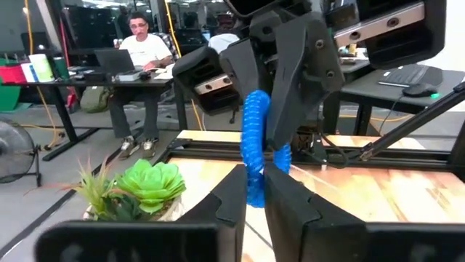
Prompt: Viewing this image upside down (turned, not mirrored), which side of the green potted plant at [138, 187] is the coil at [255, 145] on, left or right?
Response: Left

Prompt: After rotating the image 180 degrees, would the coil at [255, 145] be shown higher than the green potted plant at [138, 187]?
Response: No

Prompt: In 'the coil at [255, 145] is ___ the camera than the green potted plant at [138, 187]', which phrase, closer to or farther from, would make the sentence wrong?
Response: Farther from

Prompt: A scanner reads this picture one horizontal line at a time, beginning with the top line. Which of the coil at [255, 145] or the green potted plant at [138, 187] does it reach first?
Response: The coil

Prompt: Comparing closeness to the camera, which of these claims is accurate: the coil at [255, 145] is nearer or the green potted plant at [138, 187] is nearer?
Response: The coil is nearer

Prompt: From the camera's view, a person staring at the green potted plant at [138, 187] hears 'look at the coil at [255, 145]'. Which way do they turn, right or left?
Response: Right

